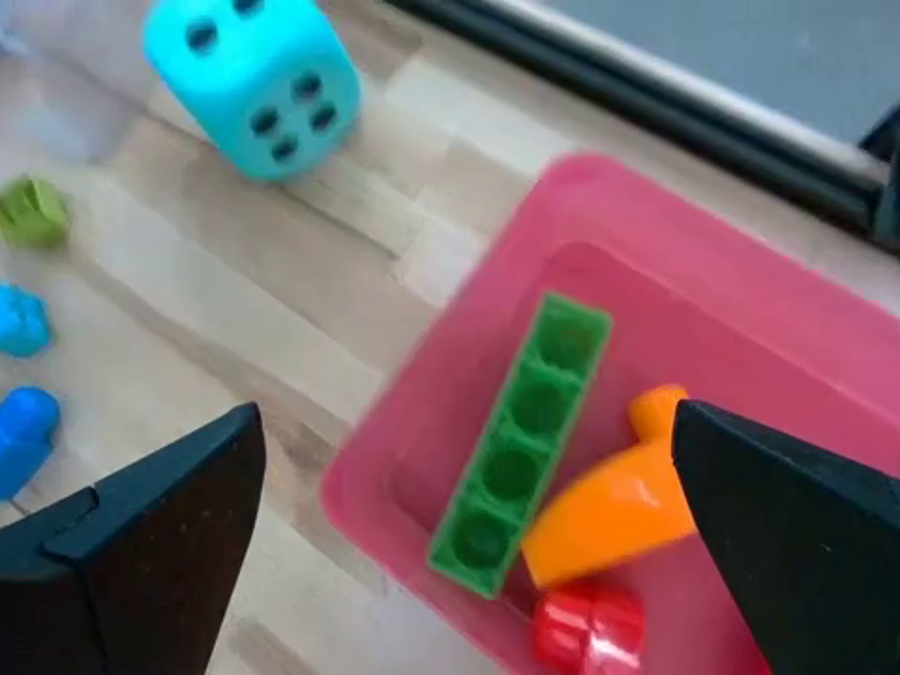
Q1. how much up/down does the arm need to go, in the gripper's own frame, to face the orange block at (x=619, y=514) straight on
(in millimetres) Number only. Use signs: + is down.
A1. 98

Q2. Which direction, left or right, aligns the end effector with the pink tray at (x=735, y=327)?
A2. right

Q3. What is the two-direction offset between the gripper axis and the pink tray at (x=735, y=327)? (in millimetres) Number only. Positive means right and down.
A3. (136, 42)

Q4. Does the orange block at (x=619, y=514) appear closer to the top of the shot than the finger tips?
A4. nope

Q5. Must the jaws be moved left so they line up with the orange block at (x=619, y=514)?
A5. nope

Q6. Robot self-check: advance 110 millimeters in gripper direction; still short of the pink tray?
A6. yep

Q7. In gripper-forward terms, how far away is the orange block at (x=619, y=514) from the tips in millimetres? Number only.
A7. 108

